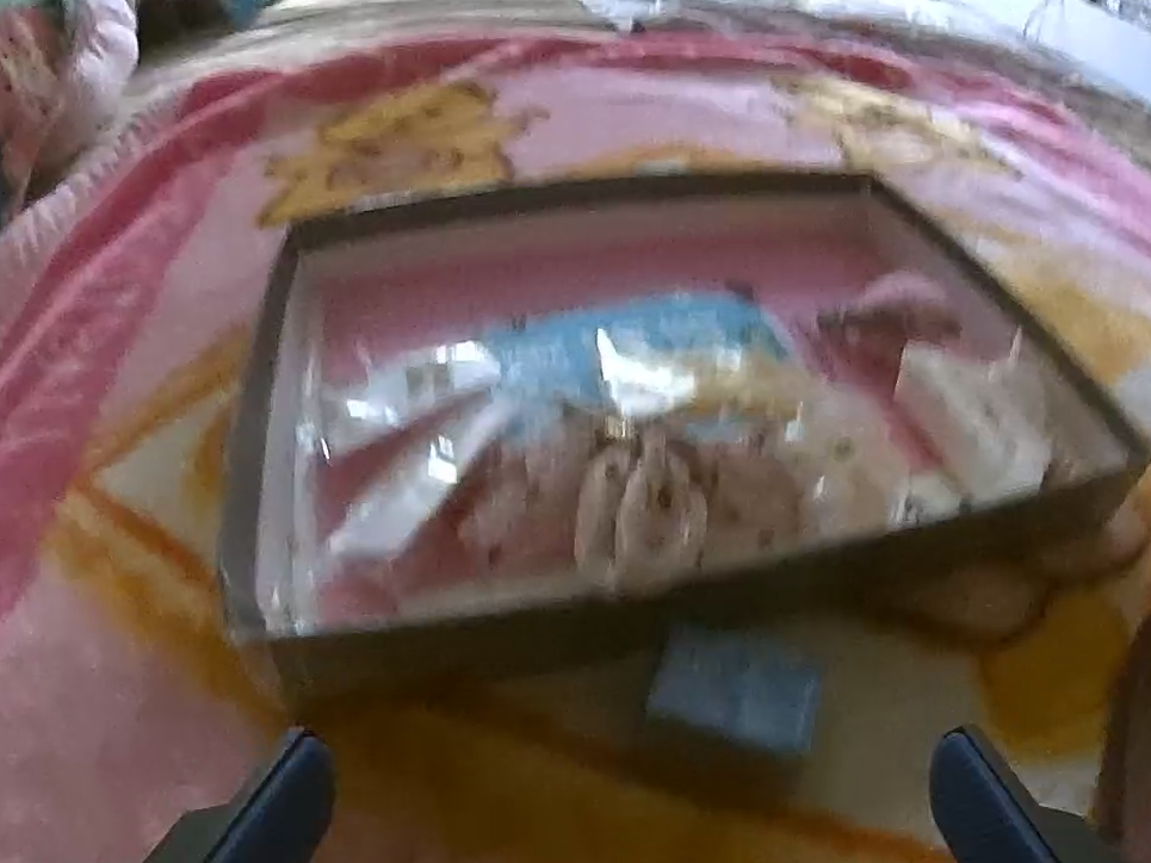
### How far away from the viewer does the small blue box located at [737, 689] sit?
171 mm

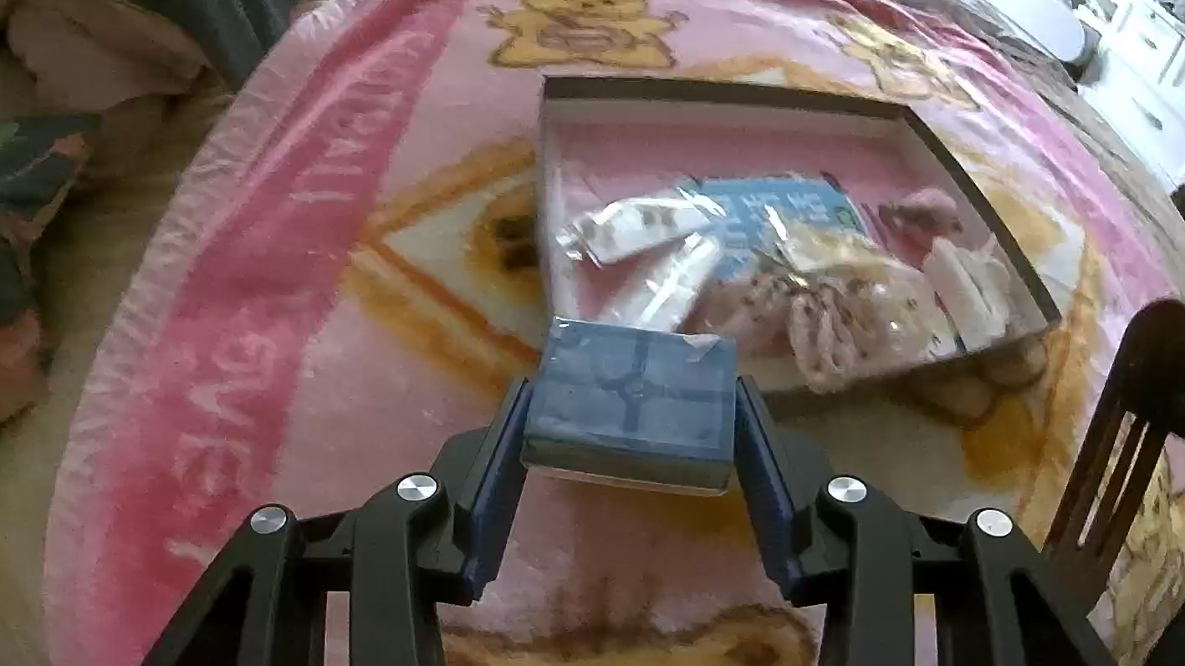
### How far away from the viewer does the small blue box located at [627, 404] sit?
98 mm

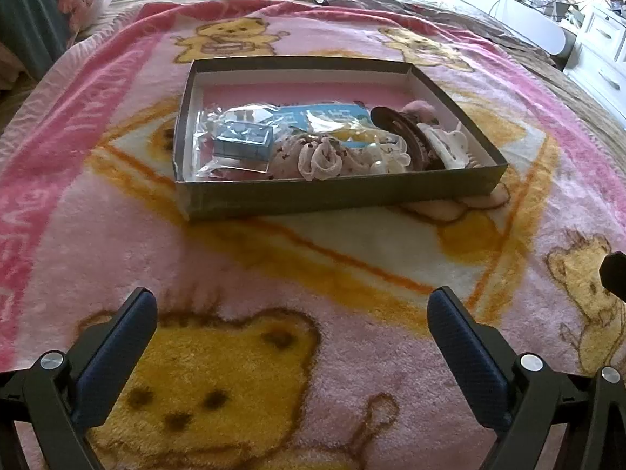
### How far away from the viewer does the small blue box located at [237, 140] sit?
240 mm

